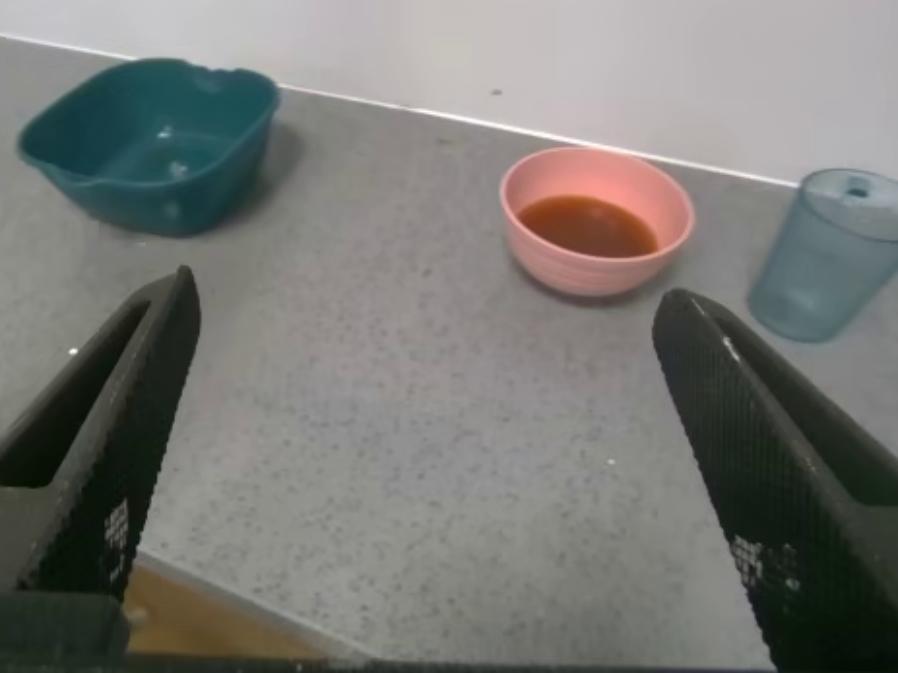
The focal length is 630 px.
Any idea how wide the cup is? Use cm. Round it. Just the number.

8

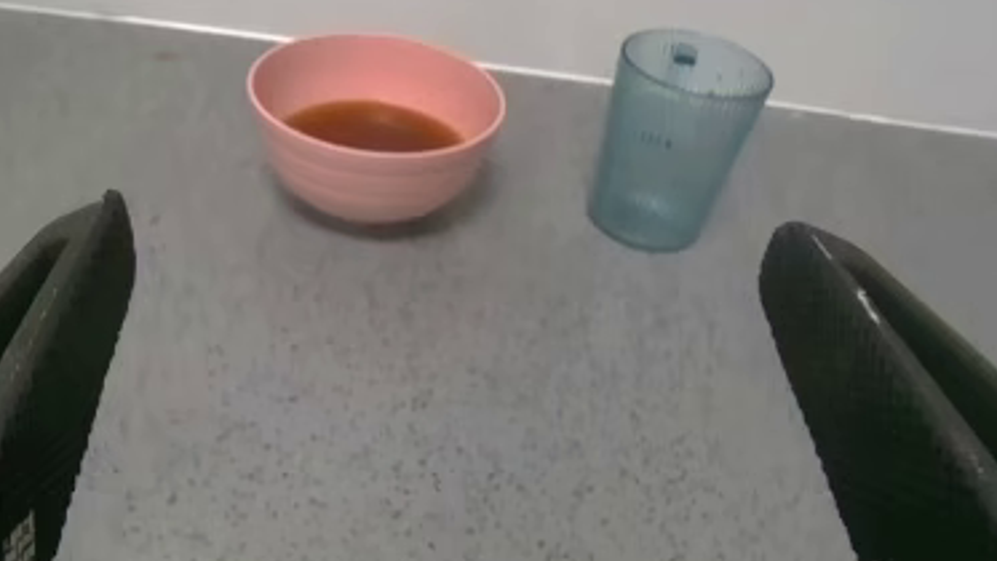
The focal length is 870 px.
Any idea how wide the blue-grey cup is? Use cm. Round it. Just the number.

7

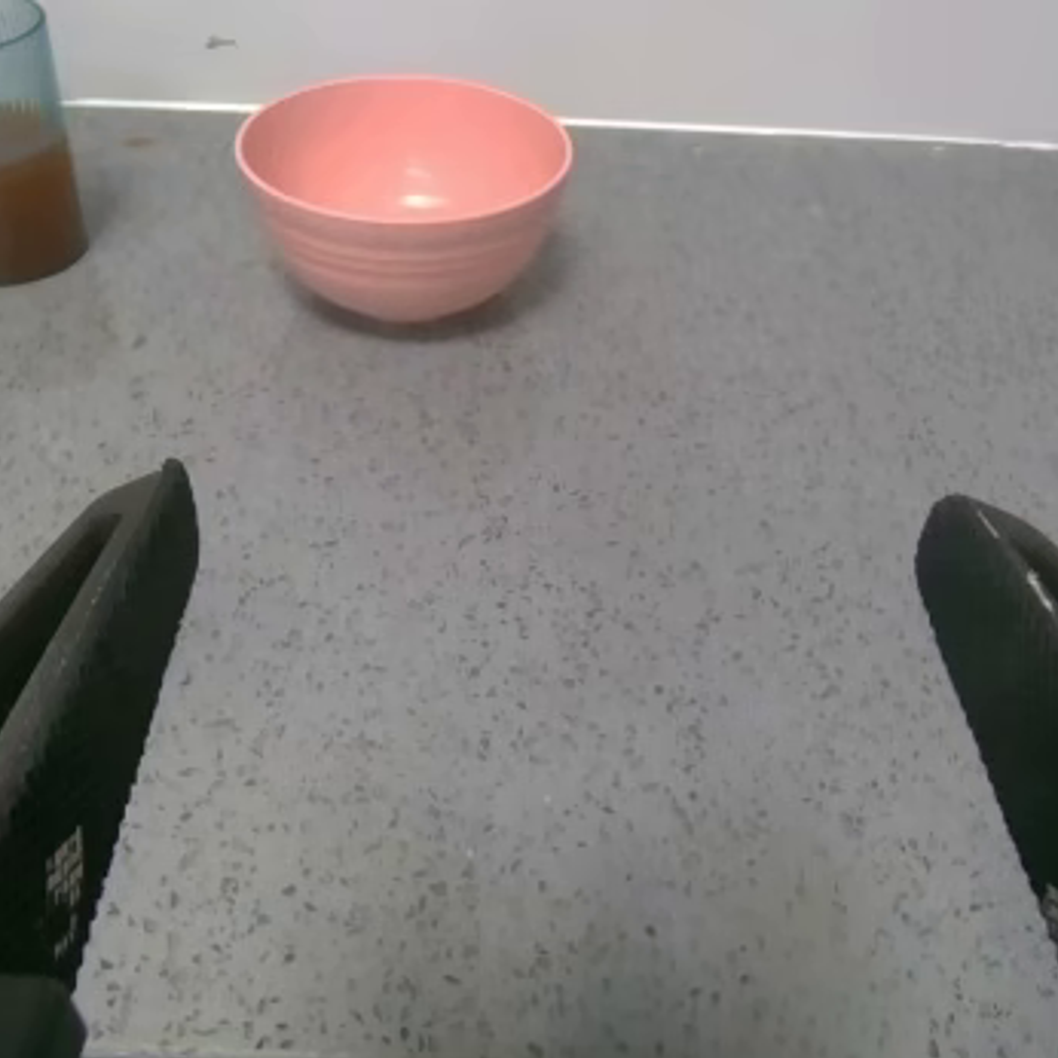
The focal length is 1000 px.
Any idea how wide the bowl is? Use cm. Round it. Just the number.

12

